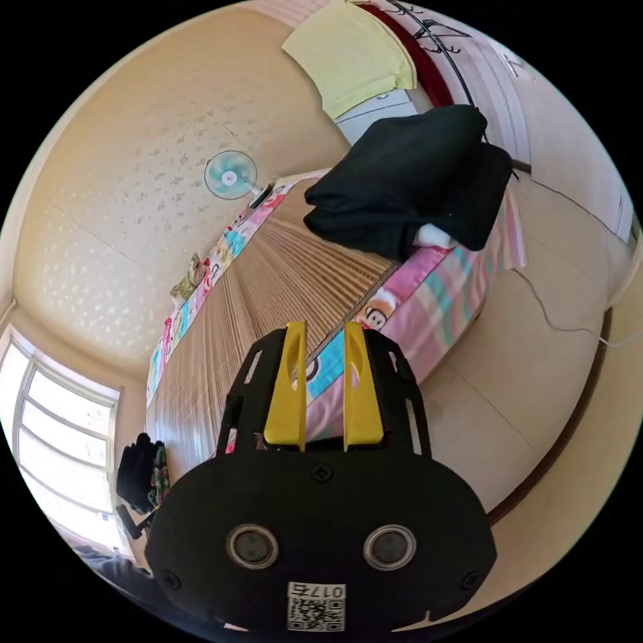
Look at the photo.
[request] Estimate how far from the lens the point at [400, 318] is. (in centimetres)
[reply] 20.5 centimetres
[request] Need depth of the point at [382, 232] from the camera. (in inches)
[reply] 8.5 inches
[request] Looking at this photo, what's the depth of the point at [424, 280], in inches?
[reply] 7.8 inches
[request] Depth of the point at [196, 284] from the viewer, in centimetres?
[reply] 105.8 centimetres
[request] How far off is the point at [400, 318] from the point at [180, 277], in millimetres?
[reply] 1551 millimetres
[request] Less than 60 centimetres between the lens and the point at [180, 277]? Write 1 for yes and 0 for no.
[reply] 0
